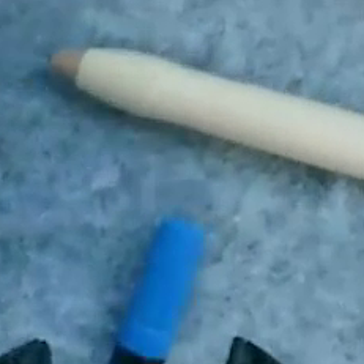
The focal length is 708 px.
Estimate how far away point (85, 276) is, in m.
0.140
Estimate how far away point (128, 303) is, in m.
0.140
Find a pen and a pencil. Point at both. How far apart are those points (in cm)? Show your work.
Pen: pixel (153, 294), depth ≈ 13.3 cm
Pencil: pixel (258, 120), depth ≈ 13.1 cm
Difference in the image plane ≈ 3.8 cm
Depth difference = 13.3 - 13.1 = 0.2 cm
Distance = sqrt(difference in the image plane^2 + depth difference^2) = sqrt(3.8^2 + 0.2^2) = 3.8 cm
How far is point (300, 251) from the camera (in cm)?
13.9
